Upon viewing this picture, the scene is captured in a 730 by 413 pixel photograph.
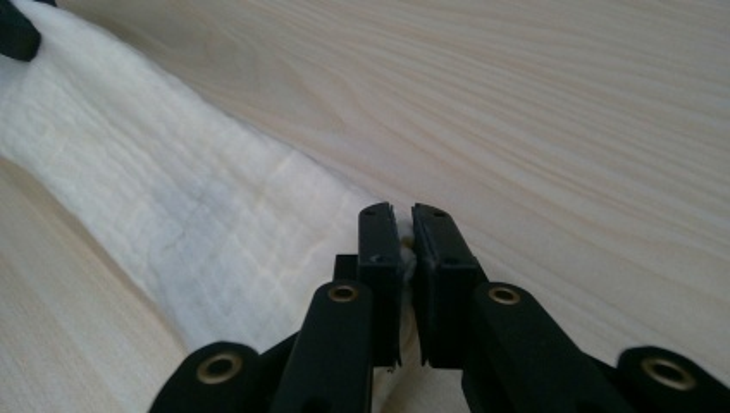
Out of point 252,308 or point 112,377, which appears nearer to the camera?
point 252,308

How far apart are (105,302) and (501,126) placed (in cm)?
17.8

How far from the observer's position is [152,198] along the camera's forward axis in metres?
0.128

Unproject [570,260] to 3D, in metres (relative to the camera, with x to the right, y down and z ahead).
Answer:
(0.075, 0.020, 0.136)

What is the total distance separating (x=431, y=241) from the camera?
3.26 inches

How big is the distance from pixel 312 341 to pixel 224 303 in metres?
0.051

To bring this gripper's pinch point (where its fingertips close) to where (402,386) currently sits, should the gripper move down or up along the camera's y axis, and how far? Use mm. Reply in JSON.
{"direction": "down", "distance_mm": 49}

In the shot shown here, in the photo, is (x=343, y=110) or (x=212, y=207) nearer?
(x=212, y=207)

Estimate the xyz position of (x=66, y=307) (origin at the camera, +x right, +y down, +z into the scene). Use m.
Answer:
(-0.110, 0.037, 0.137)

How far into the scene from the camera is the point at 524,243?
0.461ft

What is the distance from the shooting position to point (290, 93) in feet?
0.631

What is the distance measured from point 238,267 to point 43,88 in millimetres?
118

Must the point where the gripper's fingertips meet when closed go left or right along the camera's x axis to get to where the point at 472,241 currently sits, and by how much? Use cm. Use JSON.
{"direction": "right", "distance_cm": 3.2}

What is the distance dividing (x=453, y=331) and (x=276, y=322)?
4.6 cm

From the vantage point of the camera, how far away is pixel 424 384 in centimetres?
11.4

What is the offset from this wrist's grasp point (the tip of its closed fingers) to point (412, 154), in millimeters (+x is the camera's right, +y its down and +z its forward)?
(12, -30, 54)

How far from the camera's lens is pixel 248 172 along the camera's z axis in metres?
0.117

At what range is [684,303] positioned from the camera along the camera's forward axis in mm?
125

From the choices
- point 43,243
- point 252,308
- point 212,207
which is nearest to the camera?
point 252,308

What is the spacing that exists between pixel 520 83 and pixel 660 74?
0.069 m

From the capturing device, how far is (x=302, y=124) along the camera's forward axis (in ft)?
0.590

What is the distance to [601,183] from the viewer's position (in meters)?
0.153

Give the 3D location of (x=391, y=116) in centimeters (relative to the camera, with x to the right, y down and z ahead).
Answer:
(1.3, -4.3, 17.9)

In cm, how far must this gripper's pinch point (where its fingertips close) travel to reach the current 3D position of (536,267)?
6.0

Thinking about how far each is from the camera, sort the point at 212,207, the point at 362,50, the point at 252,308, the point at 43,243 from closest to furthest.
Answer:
the point at 252,308, the point at 212,207, the point at 43,243, the point at 362,50

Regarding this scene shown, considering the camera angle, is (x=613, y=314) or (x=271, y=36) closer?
(x=613, y=314)

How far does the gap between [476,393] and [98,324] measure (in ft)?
0.435
